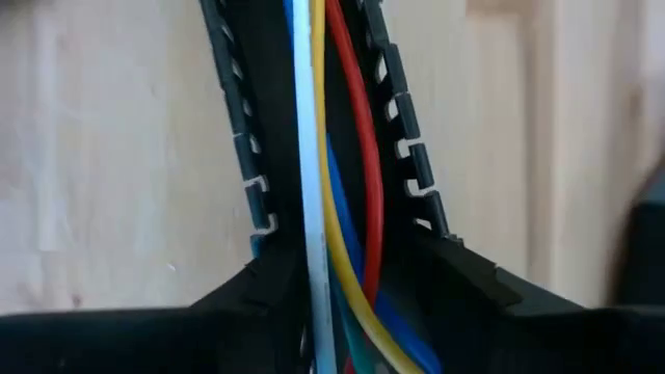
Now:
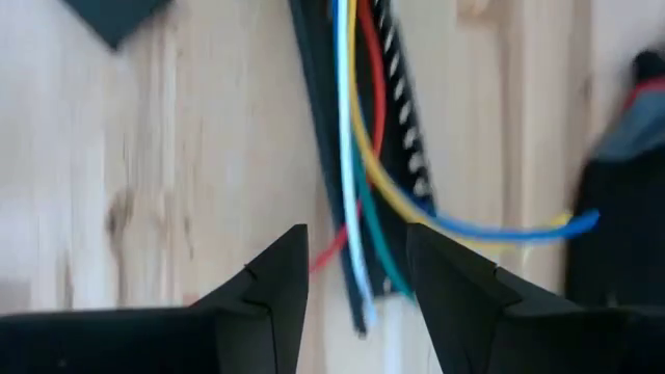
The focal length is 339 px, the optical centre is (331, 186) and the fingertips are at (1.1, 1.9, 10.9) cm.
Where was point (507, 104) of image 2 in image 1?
[532, 122]
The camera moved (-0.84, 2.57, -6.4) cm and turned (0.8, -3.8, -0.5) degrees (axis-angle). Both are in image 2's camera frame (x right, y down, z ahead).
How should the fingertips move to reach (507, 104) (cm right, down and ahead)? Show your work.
In image 1: (532, 122)
Lens distortion: small
Without the rotation = (532, 122) rotated by (-0.8, 3.8, 0.5) degrees = (564, 126)
Shift in x = 564 - 507 = 57 px
Pixels from centre = 564 - 331 = 233 px
Depth = (focal length · move right - pixels from centre · move ahead) / shift = (339 · (-0.84) - 233 · (-6.4)) / 57 = (-284.76 - (-1491.2)) / 57 = 1206.44 / 57 = 21.2 cm
Right of the camera = (x - centre x) · depth / focal length = (507 - 331) · 21.2 / 339 = 11.0 cm
Down from the camera = (y - centre y) · depth / focal length = (104 - 186) · 21.2 / 339 = -5.1 cm
From the fingertips = (right, down, depth) - fingertips = (11.0, -5.1, 21.2) - (1.1, 1.9, 10.9) = (9.9, -7.0, 10.3) cm
Between the fingers? no
